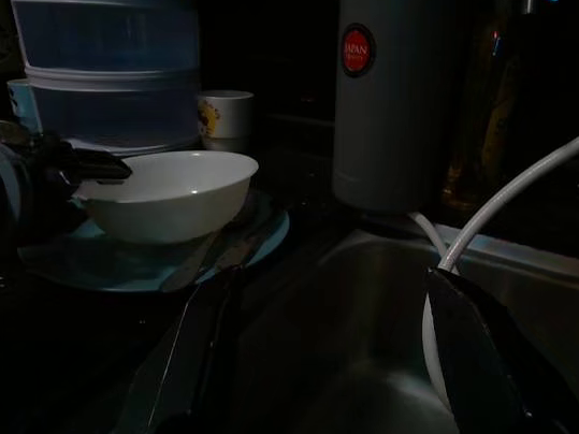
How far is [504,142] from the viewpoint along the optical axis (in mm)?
432

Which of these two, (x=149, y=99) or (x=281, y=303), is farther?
(x=149, y=99)

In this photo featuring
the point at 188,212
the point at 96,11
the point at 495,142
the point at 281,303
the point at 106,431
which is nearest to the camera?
the point at 106,431

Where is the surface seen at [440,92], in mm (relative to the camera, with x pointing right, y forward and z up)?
(141, 402, 116)

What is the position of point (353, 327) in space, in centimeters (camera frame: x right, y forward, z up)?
(6.9, 46.9, -11.9)

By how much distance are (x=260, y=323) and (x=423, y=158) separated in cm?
22.7

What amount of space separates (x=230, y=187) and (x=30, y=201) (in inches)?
5.35

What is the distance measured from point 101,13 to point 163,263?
0.360m

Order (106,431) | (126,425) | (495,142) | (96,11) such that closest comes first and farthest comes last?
(126,425) < (106,431) < (495,142) < (96,11)

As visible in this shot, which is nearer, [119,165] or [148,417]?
[148,417]

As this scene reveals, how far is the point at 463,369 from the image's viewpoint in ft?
0.281

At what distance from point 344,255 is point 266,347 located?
13.4 cm

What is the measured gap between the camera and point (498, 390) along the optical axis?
0.073 meters

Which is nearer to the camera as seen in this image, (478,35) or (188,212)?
(188,212)

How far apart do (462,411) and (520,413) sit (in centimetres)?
1.9

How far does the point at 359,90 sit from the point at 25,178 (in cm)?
28.4

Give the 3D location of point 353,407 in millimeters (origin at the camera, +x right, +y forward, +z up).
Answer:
(69, 465, -204)

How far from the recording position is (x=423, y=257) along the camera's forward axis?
1.474 ft

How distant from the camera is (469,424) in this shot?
3.17 inches

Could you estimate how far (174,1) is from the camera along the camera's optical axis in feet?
1.822

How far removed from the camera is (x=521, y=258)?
0.420m

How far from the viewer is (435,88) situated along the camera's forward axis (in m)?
0.397

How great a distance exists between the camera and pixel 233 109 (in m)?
0.602
